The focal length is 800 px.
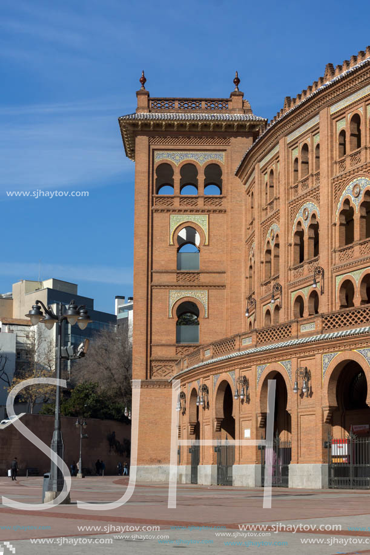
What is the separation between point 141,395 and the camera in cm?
4456

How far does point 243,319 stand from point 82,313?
25.4 meters

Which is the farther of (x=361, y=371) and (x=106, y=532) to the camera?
(x=361, y=371)

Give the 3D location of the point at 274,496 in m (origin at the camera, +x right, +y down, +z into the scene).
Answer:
(2.56, 6.29, 22.94)

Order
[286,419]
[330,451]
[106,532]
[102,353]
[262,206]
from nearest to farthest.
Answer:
[106,532] < [330,451] < [286,419] < [262,206] < [102,353]

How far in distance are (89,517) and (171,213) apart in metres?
33.3

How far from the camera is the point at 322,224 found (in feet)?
113

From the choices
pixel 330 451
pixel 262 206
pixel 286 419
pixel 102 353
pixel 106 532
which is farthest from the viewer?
pixel 102 353

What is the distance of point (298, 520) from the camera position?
13.8 metres

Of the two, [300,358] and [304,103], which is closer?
[300,358]

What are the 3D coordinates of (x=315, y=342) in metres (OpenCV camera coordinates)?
(4.56, 2.29, 28.00)

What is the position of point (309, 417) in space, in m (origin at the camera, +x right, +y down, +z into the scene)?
(4.44, 5.00, 28.44)

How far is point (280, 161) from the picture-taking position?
38469 mm

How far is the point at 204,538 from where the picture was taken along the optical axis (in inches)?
437

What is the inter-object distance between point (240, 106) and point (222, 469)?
2264 centimetres

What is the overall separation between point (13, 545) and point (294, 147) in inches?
1181

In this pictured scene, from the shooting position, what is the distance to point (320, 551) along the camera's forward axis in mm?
9656

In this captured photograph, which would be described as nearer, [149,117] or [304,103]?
[304,103]

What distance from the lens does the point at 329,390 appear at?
27500 millimetres

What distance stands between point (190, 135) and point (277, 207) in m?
10.2

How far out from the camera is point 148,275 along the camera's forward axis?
46125mm

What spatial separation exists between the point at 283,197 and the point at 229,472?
1323 centimetres

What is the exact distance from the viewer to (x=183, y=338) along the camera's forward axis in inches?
1805
